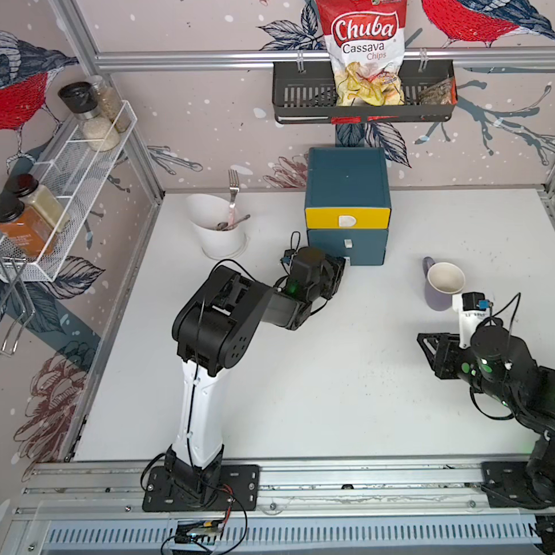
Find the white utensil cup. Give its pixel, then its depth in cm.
(228, 240), 102.6 cm
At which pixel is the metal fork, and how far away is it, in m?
(234, 180), 1.046 m
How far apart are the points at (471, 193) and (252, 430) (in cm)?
87.5
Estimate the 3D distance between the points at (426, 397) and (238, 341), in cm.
48.1
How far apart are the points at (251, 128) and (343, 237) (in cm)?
41.6
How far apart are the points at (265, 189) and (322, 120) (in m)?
0.400
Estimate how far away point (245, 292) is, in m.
0.623
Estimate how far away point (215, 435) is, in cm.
65.1
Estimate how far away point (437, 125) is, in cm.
114.2
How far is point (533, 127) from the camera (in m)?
1.150
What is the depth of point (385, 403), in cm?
85.4
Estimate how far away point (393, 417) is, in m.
0.833
